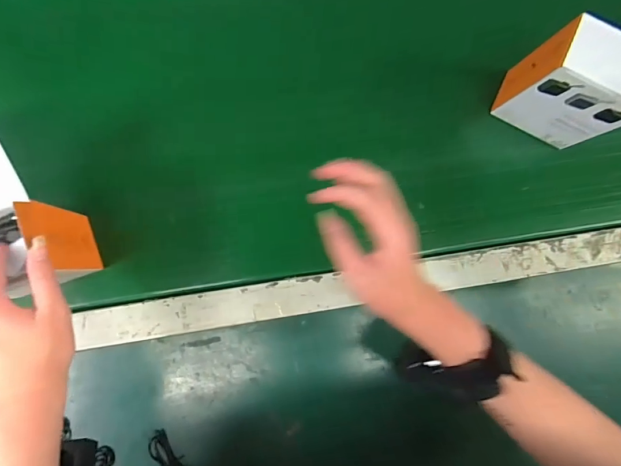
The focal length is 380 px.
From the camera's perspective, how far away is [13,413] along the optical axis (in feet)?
0.840

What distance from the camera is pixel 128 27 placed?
19.73 inches

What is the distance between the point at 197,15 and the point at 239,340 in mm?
455

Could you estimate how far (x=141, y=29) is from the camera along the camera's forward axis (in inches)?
20.03

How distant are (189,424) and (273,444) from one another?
15.0 centimetres

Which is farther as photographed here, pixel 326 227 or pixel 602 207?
pixel 602 207

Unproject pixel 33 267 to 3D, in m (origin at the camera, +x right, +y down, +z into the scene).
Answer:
(-0.205, 0.025, 0.268)

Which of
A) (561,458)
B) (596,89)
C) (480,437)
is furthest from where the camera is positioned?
(480,437)

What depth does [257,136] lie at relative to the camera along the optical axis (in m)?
0.573

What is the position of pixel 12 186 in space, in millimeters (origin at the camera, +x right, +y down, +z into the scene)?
(-246, -38, 296)

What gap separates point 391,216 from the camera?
0.298 meters

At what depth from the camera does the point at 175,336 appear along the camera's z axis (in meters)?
0.405

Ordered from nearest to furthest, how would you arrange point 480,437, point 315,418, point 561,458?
point 561,458 → point 480,437 → point 315,418

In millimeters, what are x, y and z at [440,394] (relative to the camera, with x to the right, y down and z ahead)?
(153, 195, 483)

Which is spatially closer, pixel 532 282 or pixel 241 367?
pixel 241 367

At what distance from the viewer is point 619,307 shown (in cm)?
47.1

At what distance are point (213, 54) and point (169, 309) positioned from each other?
1.222ft

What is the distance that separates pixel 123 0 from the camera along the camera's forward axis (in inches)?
19.40

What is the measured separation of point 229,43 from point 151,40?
109 millimetres

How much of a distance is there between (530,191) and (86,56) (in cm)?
67.6

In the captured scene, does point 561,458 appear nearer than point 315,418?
Yes

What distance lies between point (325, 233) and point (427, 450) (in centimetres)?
33.5

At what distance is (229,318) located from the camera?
41.3 cm
